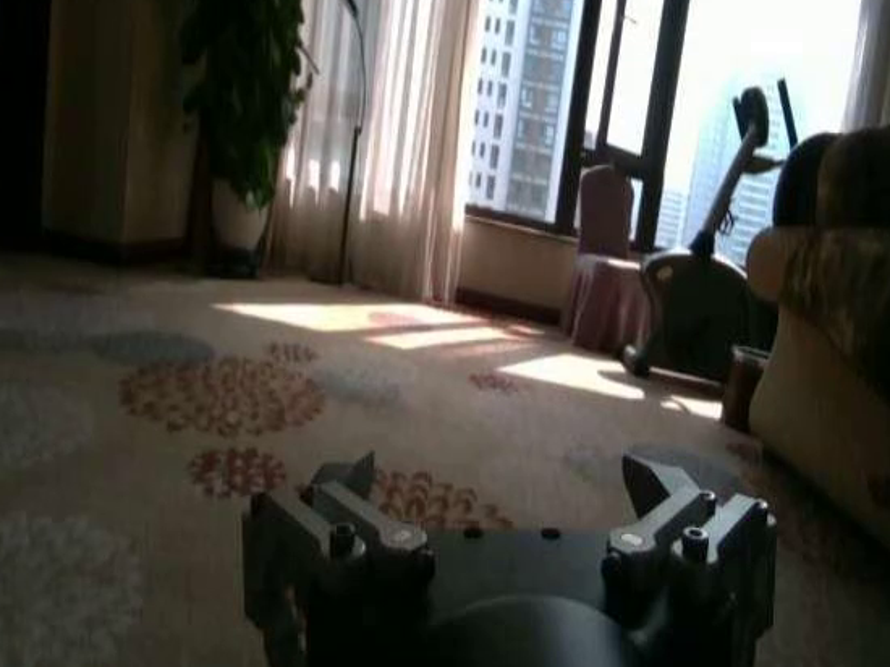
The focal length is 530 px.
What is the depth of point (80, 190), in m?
2.770
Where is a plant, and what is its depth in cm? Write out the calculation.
Location: (241, 28)
Edge pixels: (183, 59), (304, 48)
Span in pixels = sqrt((304 - 183)^2 + (59 - 48)^2) = 121 px
Physical span ≈ 64.3 cm
Distance = focal length * physical span / span in pixels = 530 * 64.3 / 121 = 281.6 cm
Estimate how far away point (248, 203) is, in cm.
296.3
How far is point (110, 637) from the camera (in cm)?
74.4
